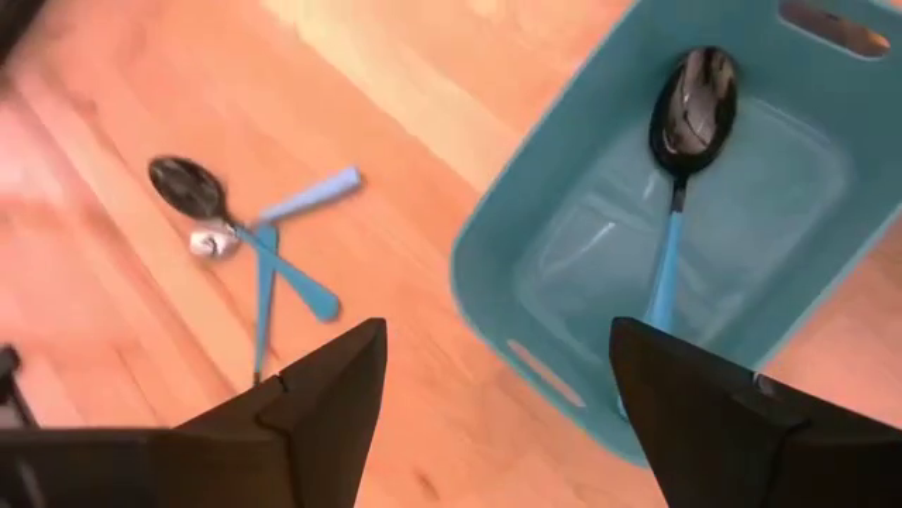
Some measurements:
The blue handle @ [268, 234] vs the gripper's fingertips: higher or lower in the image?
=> Higher.
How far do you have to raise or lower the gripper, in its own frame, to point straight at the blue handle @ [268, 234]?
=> 0.053m down.
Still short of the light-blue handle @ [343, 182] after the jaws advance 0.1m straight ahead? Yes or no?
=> Yes.
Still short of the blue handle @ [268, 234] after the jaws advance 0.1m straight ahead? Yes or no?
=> Yes.
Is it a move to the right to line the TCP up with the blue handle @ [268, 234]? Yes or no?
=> No.
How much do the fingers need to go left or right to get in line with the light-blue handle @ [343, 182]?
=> 0.091m left.
